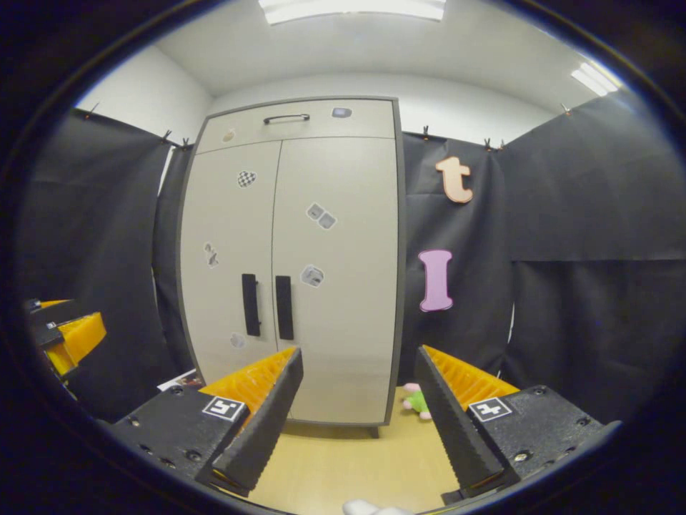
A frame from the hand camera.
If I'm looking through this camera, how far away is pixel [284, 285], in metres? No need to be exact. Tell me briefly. About 0.46 m.
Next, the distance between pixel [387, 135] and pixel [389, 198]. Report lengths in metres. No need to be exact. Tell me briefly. Around 0.17 m.
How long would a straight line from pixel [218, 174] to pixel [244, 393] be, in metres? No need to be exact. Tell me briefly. Around 0.54 m, point to point.
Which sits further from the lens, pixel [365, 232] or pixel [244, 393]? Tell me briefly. Pixel [365, 232] is deeper.
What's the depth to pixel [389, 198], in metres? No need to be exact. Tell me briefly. The camera is 0.45 m from pixel [389, 198].
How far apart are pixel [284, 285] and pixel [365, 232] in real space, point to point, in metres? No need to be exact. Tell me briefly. approx 0.20 m
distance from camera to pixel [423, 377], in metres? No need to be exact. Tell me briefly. Around 0.11 m.
